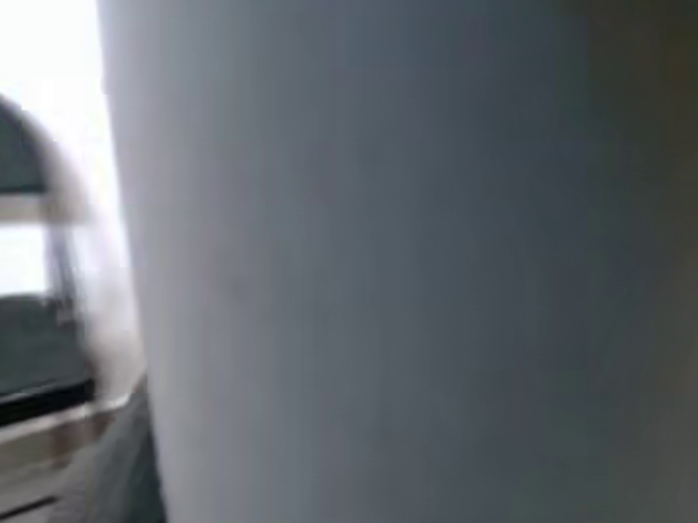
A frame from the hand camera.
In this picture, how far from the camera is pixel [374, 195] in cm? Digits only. 4.8
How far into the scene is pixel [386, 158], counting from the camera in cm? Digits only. 4.7
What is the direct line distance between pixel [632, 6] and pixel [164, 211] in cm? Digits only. 3.4
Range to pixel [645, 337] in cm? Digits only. 4.9
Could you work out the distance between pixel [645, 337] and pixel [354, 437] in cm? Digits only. 2.0
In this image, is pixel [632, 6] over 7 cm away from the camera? no
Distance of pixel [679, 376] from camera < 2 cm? no
